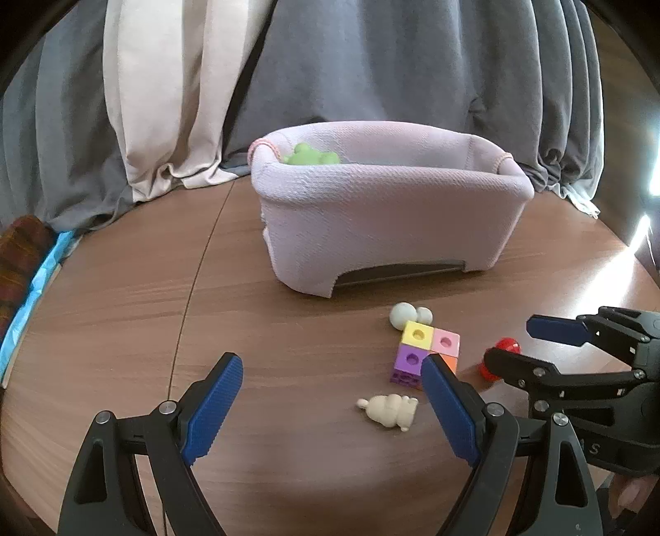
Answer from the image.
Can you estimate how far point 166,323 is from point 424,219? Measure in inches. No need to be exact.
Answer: 9 in
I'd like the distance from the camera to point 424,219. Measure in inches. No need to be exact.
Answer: 6 in
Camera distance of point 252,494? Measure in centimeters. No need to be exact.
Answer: 10 cm
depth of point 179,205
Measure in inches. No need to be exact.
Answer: 14 in
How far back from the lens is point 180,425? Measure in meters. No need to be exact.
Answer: 0.06 m
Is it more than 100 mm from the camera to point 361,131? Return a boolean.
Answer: true
